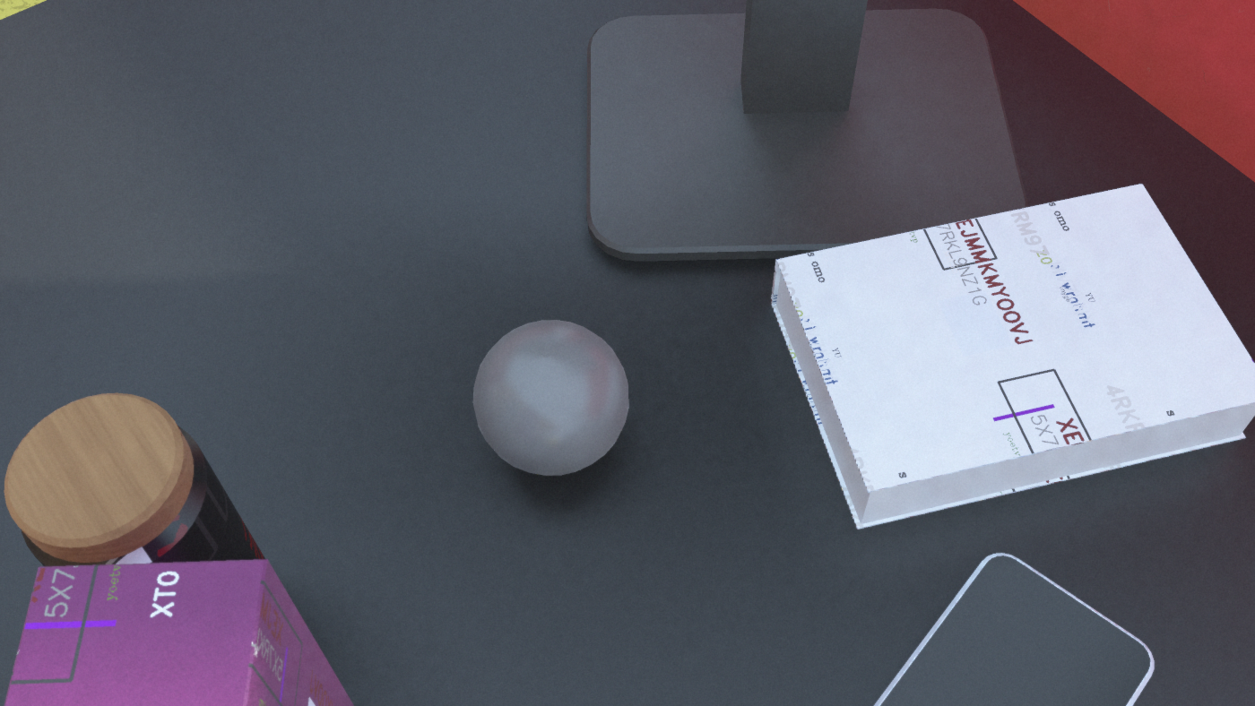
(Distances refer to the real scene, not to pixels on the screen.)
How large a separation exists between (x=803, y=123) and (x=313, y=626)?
1.151ft

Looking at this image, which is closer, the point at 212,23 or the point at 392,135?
the point at 392,135

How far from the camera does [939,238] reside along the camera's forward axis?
59.4 cm

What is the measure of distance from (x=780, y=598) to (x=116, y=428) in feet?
0.881

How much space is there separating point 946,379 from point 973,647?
4.45 inches

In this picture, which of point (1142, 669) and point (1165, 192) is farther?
point (1165, 192)

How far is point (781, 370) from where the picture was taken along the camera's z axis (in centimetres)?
59.6

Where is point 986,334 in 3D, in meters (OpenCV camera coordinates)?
(0.158, -0.008, 0.563)

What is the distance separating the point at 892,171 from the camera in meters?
0.650

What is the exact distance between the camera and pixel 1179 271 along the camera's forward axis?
58.1 cm

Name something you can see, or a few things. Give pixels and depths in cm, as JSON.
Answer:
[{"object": "ball", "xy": [550, 398], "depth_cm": 51.7}]

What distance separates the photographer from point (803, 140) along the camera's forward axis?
26.12 inches

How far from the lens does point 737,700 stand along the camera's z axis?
509 mm

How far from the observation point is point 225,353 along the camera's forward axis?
0.608 meters

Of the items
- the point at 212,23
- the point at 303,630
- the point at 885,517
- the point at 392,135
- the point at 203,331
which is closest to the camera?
the point at 303,630

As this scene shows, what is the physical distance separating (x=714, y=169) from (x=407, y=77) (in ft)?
0.606

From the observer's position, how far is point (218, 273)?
0.634 m

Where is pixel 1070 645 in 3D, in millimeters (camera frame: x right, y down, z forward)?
(176, 116, 511)
